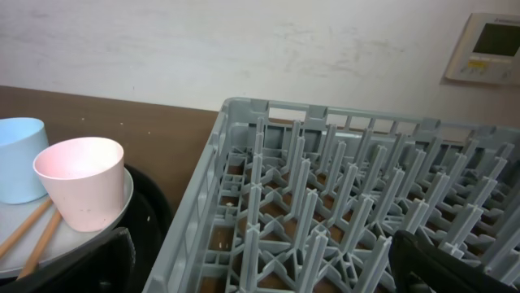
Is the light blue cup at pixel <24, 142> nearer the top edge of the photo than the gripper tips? yes
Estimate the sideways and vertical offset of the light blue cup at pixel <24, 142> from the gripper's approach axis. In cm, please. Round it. 25 to the left, then 4 down
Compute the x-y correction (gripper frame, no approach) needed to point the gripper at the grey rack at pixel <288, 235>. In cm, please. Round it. 3 to the right, then 15 down
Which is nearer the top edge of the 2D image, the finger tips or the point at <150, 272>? the finger tips
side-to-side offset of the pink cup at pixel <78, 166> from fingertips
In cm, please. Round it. 20 to the left
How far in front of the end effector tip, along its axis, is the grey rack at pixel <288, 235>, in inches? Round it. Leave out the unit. 6
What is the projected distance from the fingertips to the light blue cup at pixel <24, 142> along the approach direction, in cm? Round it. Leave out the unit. 18
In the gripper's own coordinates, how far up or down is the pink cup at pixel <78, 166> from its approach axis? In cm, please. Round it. 7 down
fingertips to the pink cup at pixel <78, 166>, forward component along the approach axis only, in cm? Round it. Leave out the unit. 18
